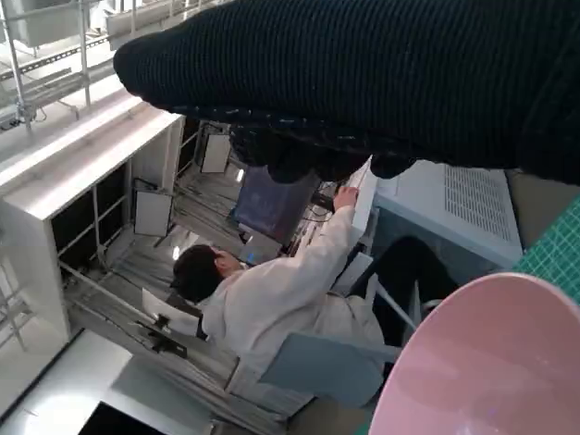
### Where along the depth axis is the surface at (237,102), counting from the camera? [centimetres]
8.5 cm

### closer one? the surface at (307,25) / the surface at (466,294)
the surface at (307,25)

### Find the distance between the surface at (543,391) and the surface at (174,101). [centimetres]
21.5 cm

### The surface at (174,101) is less than 6.4 cm from camera, true? Reply YES or NO.
NO

